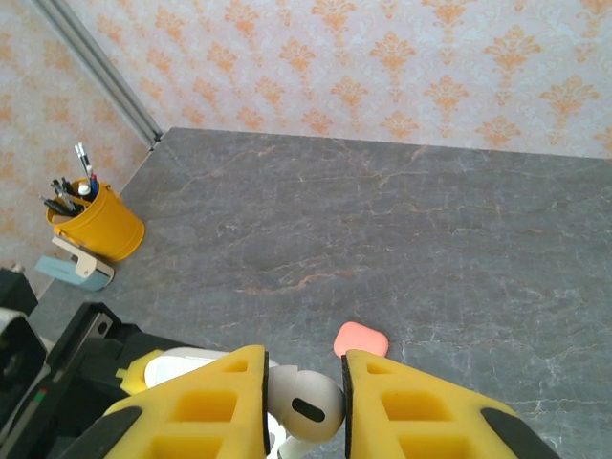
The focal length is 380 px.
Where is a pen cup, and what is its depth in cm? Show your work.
Location: (105, 229)
Edges: (75, 243), (122, 203)
Apparent size = √((122 - 75)² + (243 - 203)²) = 62 px
Physical size ≈ 9.5 cm
Distance = focal length × physical size / apparent size = 380 × 9.5 / 62 = 58.2 cm
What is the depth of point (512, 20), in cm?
41.0
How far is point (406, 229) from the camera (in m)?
0.518
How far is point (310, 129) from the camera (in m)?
0.675
